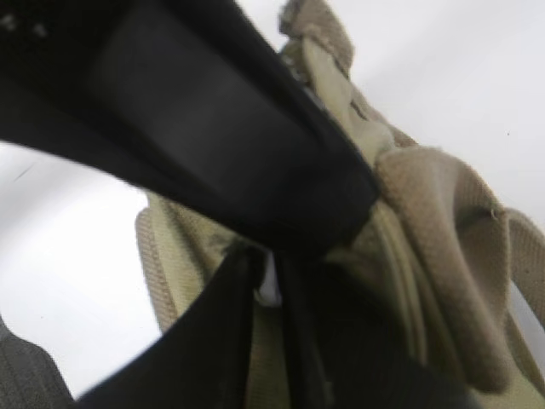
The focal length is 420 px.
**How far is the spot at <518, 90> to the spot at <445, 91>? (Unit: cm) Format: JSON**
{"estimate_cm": 4.5}

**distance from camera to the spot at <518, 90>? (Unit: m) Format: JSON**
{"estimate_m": 0.282}

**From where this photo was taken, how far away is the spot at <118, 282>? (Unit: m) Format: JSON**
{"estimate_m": 0.314}

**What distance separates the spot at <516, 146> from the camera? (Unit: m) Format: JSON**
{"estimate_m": 0.270}

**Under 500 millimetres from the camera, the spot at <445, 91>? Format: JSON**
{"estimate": true}

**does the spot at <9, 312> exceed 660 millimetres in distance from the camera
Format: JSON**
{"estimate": false}

